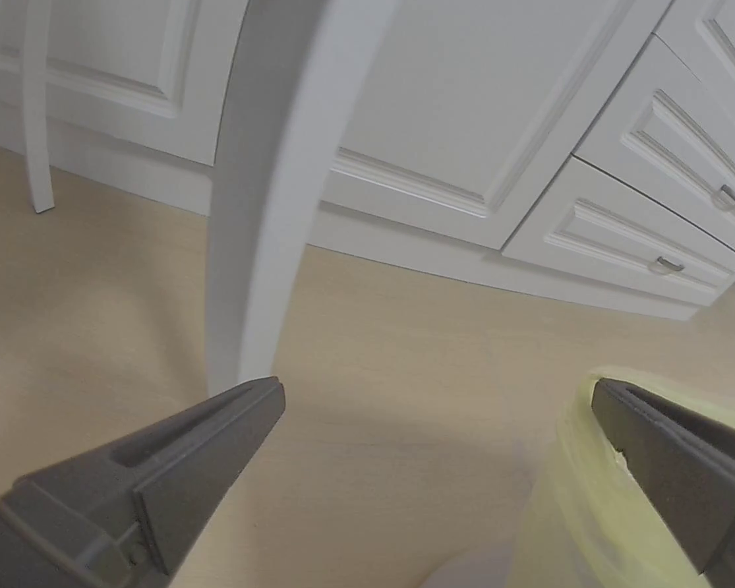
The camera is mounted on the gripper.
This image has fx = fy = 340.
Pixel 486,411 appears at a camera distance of 0.39m.
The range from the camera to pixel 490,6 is 0.23m.
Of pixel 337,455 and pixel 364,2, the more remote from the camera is pixel 337,455.
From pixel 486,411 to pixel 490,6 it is 0.44m.
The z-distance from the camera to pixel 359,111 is 0.32m.
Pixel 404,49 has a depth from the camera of 0.27m.
